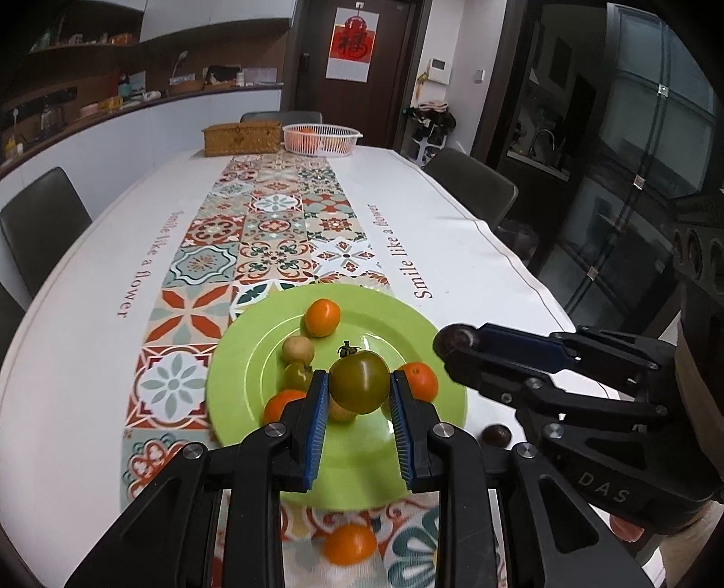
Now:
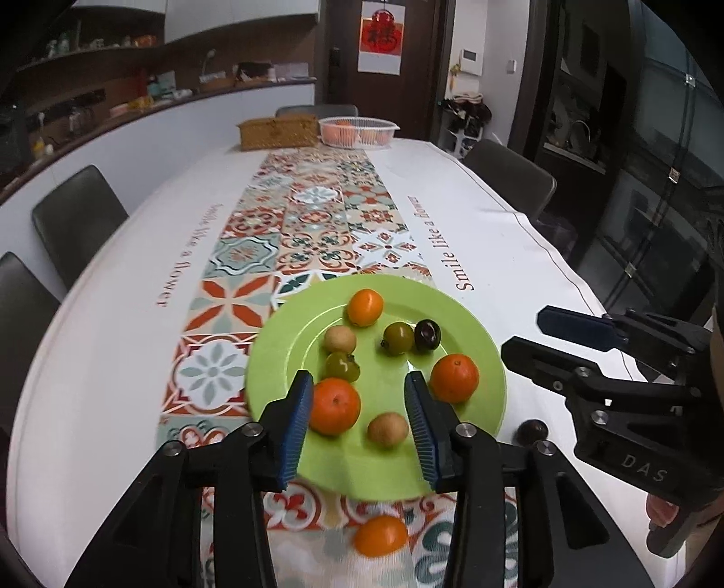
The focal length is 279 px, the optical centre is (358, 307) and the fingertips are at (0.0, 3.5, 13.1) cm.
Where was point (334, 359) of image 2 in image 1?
[292, 370]
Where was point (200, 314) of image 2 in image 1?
[160, 325]
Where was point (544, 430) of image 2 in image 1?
[507, 435]
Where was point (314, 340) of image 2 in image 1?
[272, 351]
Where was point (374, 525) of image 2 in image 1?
[342, 535]
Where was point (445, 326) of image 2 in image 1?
[403, 335]
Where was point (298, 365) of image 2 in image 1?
[257, 376]
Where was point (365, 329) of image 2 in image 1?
[323, 339]
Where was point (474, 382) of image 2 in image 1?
[433, 390]
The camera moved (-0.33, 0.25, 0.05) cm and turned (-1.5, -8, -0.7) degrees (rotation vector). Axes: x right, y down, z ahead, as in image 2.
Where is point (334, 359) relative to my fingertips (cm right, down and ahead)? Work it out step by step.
Match in image 1: (292, 370)
Lens distortion: small
Without the rotation = (292, 370) rotated by (1.5, 8, 0.7) degrees = (332, 360)
Parallax in x = 332 − 334 = -2 px, too small to triangulate
Depth ≈ 21.2 cm
Right of the camera = (x − centre x) × depth ÷ focal length = (334 − 358) × 21.2 ÷ 279 = -1.8 cm
Down from the camera = (y − centre y) × depth ÷ focal length = (359 − 307) × 21.2 ÷ 279 = 4.0 cm
From the fingertips = (right, down, depth) − fingertips = (-1.8, 4.0, 21.2) − (0.0, 3.5, 13.1) = (-1.8, 0.5, 8.1) cm
Would closing now pinch that exact spot? no
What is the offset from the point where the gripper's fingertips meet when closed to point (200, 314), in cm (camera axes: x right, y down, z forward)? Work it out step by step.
Match in image 1: (160, 325)
Lens distortion: too large to triangulate
Depth ≈ 27.3 cm
Right of the camera ≈ -17.6 cm
Down from the camera ≈ 0.8 cm
From the fingertips = (right, down, depth) − fingertips = (-17.6, 0.8, 27.3) − (0.0, 3.5, 13.1) = (-17.6, -2.7, 14.2) cm
Would closing now pinch that exact spot? no
